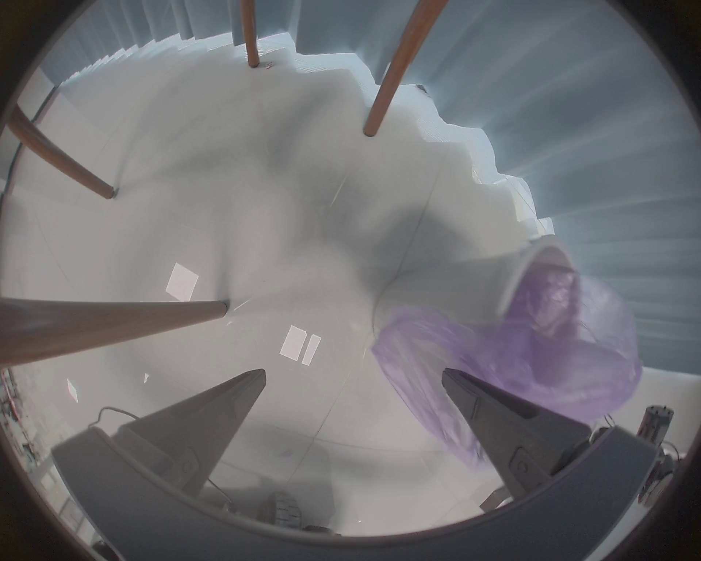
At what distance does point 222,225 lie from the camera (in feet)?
0.861

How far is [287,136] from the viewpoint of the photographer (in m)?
0.284

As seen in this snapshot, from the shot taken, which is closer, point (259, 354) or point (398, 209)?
point (259, 354)

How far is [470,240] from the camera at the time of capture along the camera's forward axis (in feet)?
1.219

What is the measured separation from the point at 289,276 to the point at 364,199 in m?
0.184

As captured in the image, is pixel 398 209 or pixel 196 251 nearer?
pixel 196 251

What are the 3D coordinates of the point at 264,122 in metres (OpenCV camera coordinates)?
(-0.162, -0.300, 0.272)

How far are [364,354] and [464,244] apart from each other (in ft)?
1.012

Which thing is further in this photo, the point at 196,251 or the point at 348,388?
the point at 348,388

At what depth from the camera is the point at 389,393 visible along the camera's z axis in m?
0.328

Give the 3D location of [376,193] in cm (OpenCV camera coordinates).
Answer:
(4.8, -15.8, 32.2)

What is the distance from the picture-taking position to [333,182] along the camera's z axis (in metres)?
0.304

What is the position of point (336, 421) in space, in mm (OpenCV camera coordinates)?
(-26, 261, 304)

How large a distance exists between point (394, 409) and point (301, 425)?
0.605 feet

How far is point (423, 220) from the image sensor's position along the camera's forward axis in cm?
34.4

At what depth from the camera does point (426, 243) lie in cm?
34.5

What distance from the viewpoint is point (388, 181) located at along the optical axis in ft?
1.072

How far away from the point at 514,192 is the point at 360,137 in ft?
1.561

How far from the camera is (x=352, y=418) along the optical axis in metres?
0.311

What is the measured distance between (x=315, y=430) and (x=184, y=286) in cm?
34.2

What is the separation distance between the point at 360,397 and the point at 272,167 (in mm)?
437
